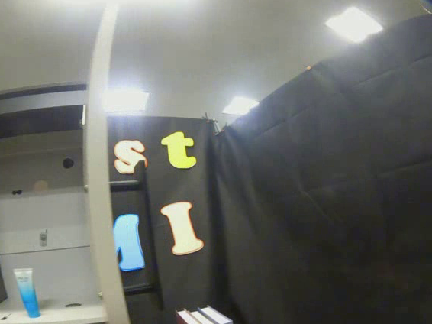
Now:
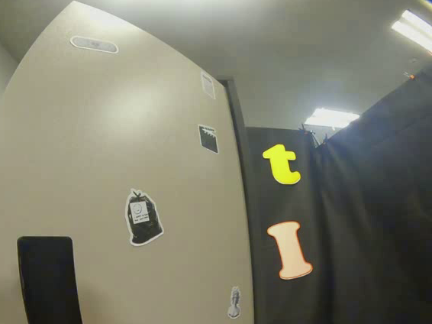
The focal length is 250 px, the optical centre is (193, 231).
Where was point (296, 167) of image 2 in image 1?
[193, 153]
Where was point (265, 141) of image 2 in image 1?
[166, 129]
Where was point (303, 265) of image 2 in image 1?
[194, 242]
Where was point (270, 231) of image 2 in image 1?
[163, 210]
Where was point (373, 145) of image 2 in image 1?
[264, 131]
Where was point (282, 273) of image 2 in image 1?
[175, 249]
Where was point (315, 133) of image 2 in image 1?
[217, 121]
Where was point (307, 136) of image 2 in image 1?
[208, 124]
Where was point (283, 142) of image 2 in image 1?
[183, 130]
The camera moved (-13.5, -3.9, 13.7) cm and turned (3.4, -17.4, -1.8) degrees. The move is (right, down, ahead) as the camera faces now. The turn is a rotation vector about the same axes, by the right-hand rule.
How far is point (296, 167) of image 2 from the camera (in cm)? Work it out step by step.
In image 1: (193, 153)
Lens distortion: too large to triangulate
Estimated depth ≈ 139.5 cm
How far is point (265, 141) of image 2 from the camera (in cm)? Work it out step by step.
In image 1: (166, 129)
Lens distortion: too large to triangulate
Estimated depth ≈ 146.1 cm
